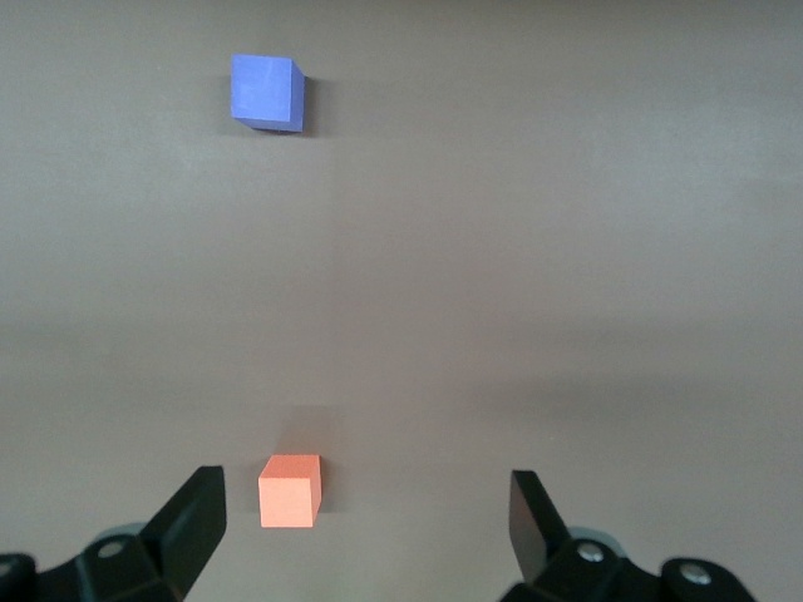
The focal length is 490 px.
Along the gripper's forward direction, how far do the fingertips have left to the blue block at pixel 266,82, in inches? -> roughly 13.6 in
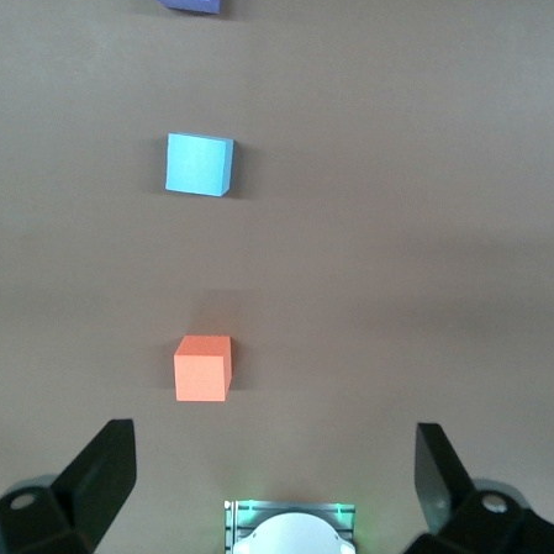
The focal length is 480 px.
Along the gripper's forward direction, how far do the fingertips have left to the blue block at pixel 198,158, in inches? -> roughly 14.4 in
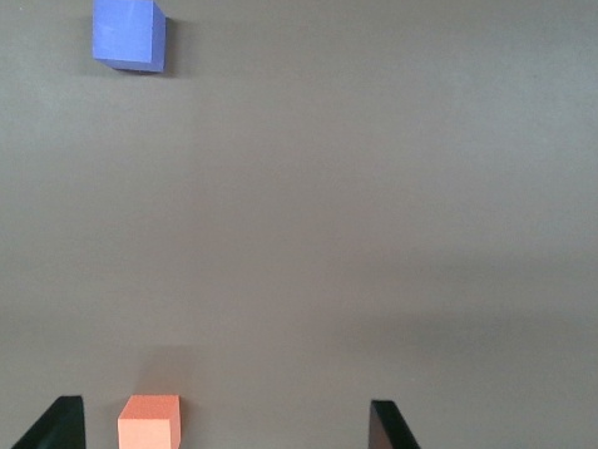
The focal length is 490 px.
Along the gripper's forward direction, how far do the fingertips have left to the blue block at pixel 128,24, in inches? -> roughly 13.7 in
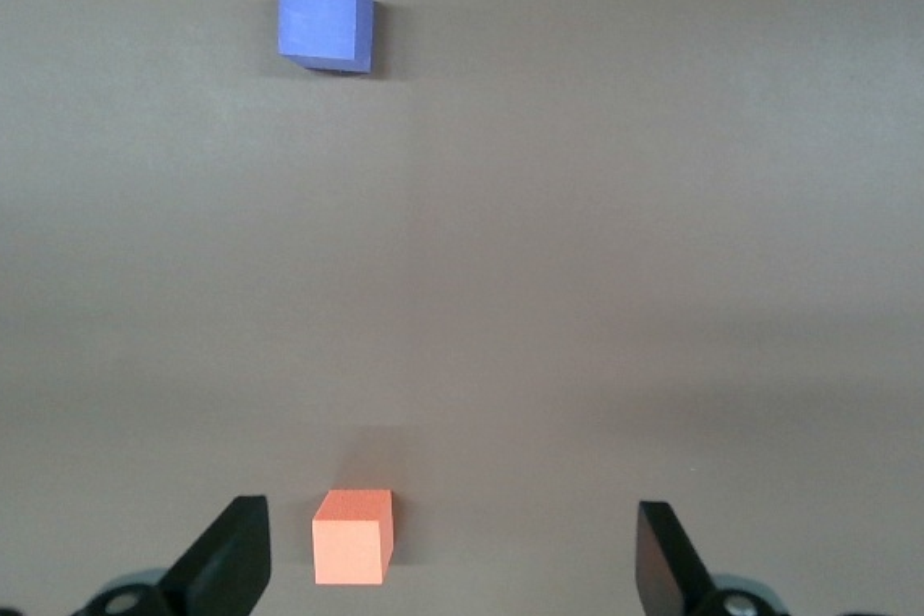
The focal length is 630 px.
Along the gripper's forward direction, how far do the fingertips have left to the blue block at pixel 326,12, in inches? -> roughly 13.6 in
